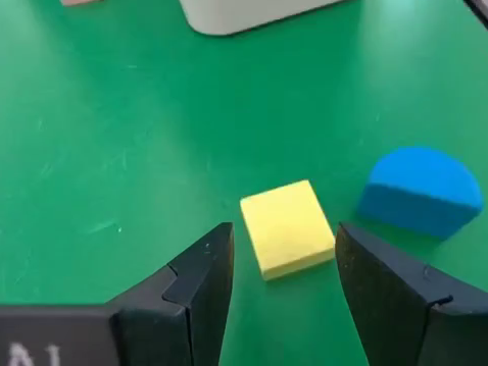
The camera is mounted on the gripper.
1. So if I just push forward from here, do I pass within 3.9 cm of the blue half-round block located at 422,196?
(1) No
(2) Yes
(1) No
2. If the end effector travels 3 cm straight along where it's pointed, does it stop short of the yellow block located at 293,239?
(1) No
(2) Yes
(1) No
